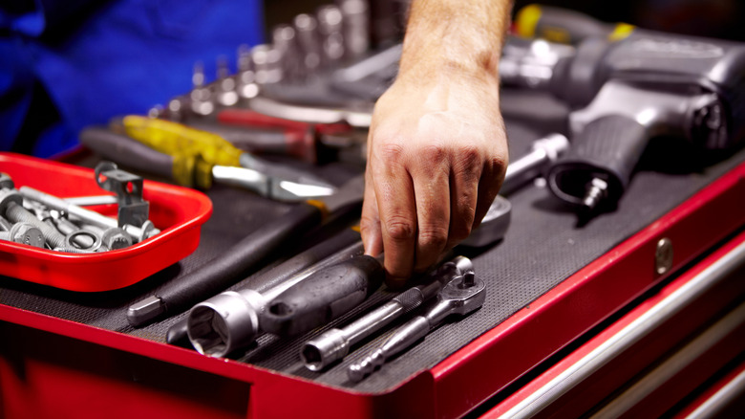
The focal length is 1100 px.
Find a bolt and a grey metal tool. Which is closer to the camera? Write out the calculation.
Bolt: pixel (86, 213), depth ~ 71.8 cm
Grey metal tool: pixel (245, 309), depth ~ 59.8 cm
Comparison: 59.8 < 71.8
Closer to the camera: grey metal tool
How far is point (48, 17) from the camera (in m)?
0.945
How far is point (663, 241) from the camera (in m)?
0.745
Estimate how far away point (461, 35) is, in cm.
70.7
